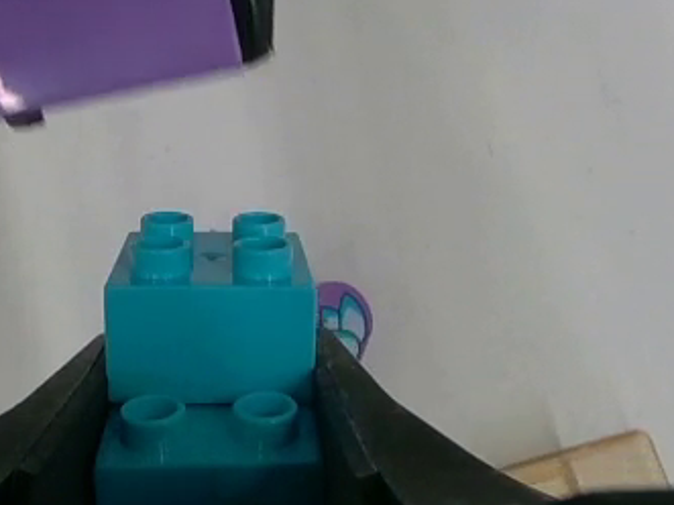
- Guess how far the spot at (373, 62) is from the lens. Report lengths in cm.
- 50.2 cm.
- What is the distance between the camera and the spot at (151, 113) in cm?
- 45.2 cm.
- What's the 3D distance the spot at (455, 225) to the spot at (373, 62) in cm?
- 11.5 cm.
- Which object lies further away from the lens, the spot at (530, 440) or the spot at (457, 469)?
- The spot at (530, 440).
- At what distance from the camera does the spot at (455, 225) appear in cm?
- 47.3 cm.
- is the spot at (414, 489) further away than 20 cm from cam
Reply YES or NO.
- NO.
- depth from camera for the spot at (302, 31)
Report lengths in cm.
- 49.8 cm.
